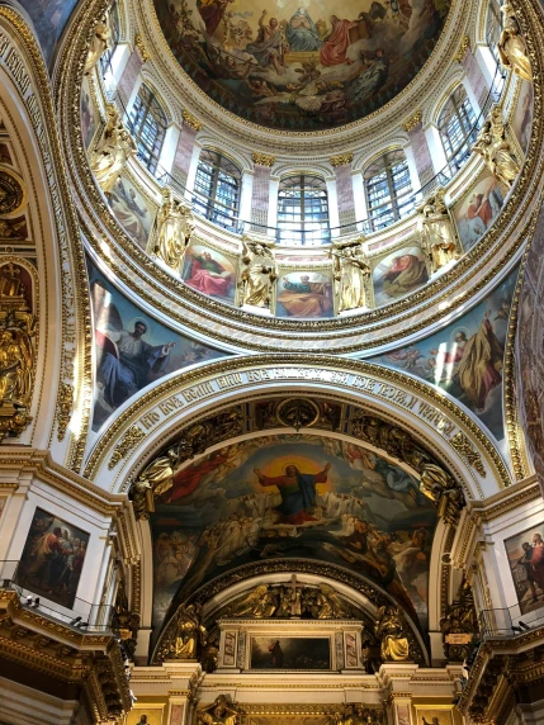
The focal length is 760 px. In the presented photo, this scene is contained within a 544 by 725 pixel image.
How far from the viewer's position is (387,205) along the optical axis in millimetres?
22111

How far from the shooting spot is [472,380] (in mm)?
16814

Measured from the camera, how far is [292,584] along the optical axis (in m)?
21.5

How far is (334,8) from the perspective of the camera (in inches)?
989

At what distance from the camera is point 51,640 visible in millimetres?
11763

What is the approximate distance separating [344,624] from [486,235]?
10.9 metres

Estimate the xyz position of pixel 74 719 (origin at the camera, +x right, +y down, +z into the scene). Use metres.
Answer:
(-3.04, 5.49, 11.86)

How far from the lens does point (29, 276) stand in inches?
595

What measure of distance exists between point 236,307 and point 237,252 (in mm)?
2273

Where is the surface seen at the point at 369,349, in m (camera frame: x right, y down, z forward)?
(2.37, -0.32, 18.42)

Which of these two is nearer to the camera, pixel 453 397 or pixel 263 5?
pixel 453 397

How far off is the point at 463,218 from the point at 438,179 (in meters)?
2.50

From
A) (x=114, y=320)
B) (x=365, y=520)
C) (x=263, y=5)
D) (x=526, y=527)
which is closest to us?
(x=526, y=527)

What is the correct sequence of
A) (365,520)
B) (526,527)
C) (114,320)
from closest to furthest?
1. (526,527)
2. (114,320)
3. (365,520)

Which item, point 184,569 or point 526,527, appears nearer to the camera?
point 526,527

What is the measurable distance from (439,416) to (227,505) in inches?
244

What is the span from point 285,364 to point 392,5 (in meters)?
13.3

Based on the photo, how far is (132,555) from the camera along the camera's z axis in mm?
16377

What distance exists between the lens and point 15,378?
1500 centimetres

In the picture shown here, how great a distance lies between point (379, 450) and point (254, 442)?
3.09 m

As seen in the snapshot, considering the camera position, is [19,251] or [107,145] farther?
[107,145]

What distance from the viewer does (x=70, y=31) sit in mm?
13913

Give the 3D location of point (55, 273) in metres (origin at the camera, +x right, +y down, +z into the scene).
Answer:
(-4.24, -1.75, 15.16)
